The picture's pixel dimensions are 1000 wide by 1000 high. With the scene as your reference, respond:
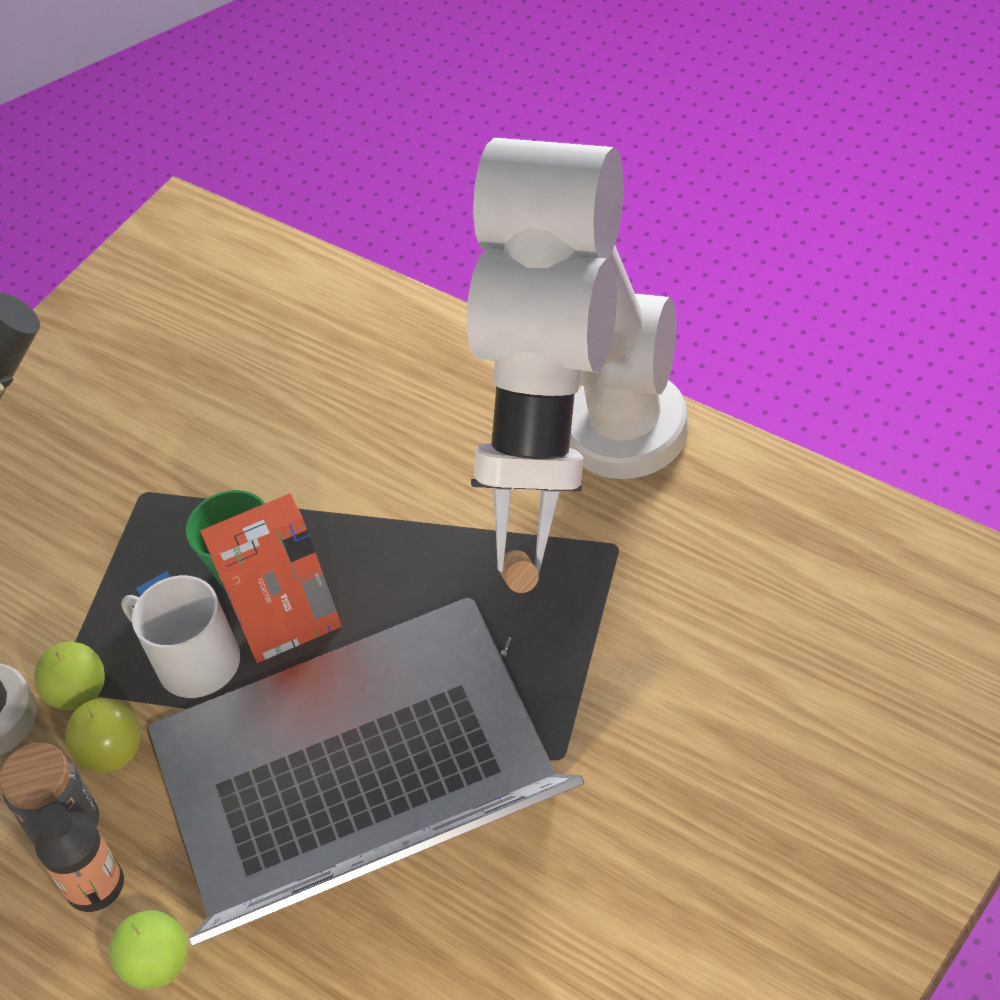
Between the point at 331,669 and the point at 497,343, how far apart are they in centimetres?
45.6

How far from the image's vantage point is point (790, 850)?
1.903m

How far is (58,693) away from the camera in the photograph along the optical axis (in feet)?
6.819

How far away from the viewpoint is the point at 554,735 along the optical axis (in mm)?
2018

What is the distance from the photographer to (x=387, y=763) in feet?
6.598

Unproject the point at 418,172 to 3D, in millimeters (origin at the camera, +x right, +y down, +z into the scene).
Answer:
(-156, -626, 3912)

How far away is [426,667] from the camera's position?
6.811ft

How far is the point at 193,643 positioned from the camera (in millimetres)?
2043

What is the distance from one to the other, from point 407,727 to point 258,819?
6.75 inches

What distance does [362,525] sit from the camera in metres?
2.218

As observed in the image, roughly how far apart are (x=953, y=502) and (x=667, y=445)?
3.917ft

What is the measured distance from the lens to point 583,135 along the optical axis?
3.907 meters

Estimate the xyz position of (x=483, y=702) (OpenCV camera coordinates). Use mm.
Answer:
(-16, 202, 2040)

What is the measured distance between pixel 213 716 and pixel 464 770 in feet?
0.895

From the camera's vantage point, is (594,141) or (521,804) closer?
(521,804)

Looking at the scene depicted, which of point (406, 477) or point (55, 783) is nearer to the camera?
point (55, 783)

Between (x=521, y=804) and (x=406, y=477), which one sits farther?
(x=406, y=477)
